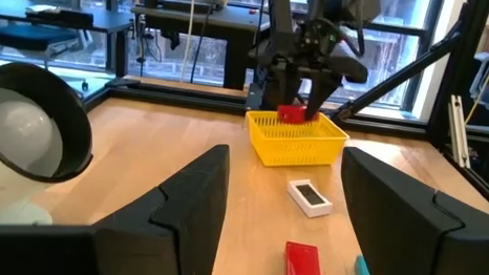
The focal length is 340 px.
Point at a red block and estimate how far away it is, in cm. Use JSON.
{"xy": [302, 260], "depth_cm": 34.8}
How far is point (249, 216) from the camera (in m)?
0.43
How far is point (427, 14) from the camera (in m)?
3.37
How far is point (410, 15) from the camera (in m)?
3.42
